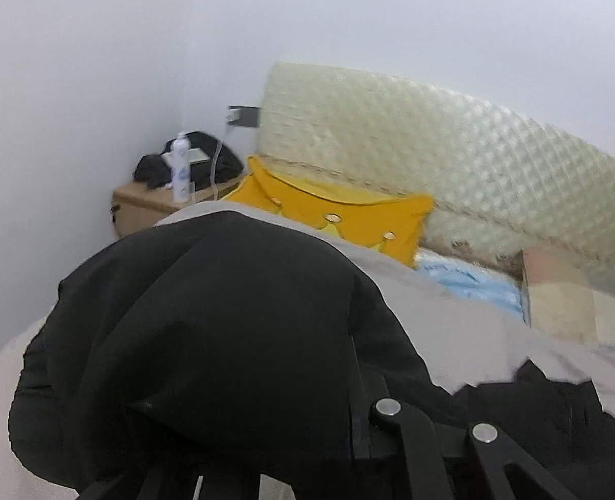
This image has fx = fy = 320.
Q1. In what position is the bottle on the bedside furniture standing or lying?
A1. Standing upright

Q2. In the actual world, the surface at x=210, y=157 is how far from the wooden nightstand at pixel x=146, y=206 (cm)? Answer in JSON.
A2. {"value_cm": 33.1}

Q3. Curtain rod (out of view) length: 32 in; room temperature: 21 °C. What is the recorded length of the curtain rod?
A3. The recorded length of the curtain rod is 32 in.

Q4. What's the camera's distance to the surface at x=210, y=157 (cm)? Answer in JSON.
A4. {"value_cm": 116.1}

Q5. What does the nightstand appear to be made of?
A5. Wood

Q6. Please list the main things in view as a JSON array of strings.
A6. ["headboard", "pillows", "bed", "nightstand", "bottle", "black garment", "wall outlet", "cable"]

